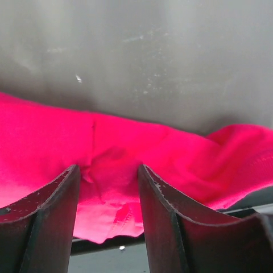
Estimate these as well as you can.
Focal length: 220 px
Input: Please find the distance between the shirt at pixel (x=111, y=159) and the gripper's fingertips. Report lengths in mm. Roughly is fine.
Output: 7mm
